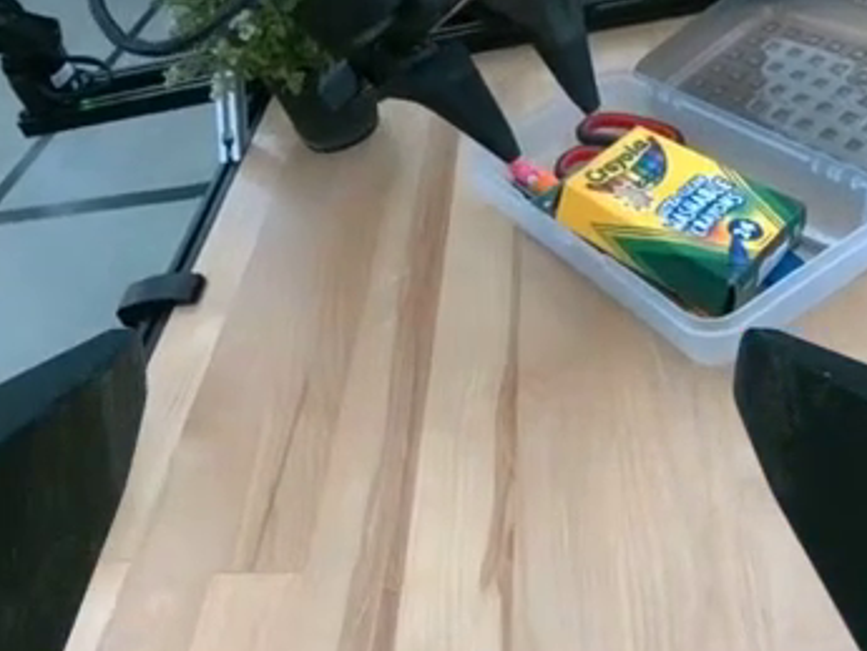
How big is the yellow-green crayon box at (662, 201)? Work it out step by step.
True span ≈ 10.4 cm
Endpoints: (595, 157), (767, 270)
Span in pixels = √((767 − 595)² + (270 − 157)²) = 206 px
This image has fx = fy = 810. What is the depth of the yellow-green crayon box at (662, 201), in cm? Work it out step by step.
Depth = focal length × true span ÷ span in pixels = 810 × 10.4 ÷ 206 = 40.9 cm
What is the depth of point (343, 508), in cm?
38.4
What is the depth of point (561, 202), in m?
0.441
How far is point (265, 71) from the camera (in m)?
0.533
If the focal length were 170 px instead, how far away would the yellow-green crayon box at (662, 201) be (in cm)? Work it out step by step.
Depth = focal length × true span ÷ span in pixels = 170 × 10.4 ÷ 206 = 8.6 cm
